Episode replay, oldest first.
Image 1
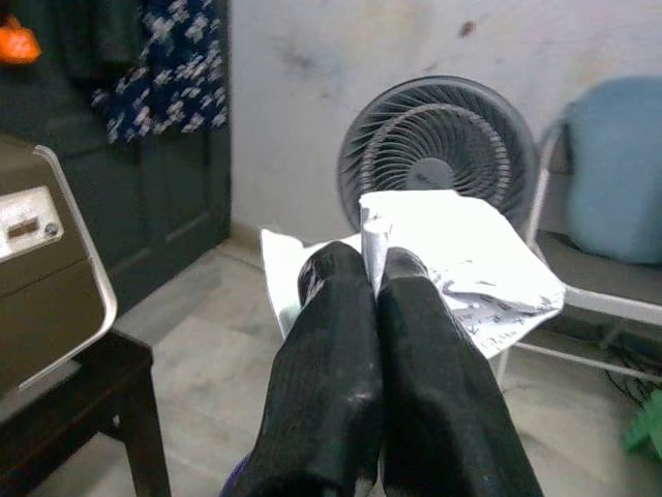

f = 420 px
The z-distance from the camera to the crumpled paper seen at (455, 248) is 12cm.
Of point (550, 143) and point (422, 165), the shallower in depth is point (422, 165).
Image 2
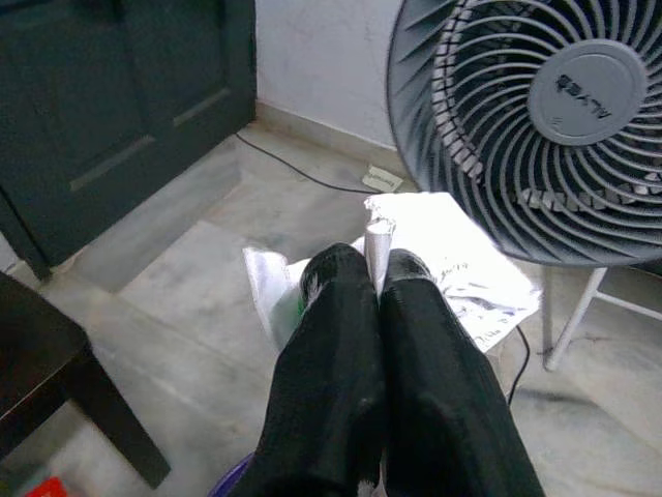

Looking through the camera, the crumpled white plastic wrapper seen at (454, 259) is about 12cm away.
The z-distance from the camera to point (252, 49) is 121cm.
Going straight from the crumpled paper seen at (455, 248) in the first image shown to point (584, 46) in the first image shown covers 121cm.
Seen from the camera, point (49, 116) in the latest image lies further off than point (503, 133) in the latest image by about 49cm.
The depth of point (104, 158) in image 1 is 101cm.
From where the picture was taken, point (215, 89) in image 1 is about 116cm away.
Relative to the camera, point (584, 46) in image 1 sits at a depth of 105cm.
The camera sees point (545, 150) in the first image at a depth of 108cm.
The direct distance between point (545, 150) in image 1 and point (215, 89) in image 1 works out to 89cm.
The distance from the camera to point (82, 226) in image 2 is 93cm.
